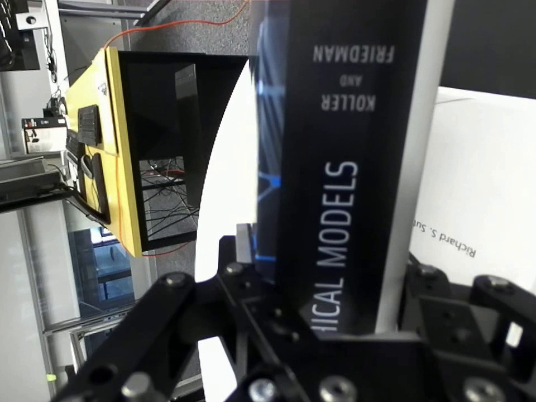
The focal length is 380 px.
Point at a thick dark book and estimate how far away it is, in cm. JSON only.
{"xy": [340, 48], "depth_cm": 9.5}
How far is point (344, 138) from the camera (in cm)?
10.3
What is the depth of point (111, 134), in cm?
114.6
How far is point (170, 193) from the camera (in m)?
2.591
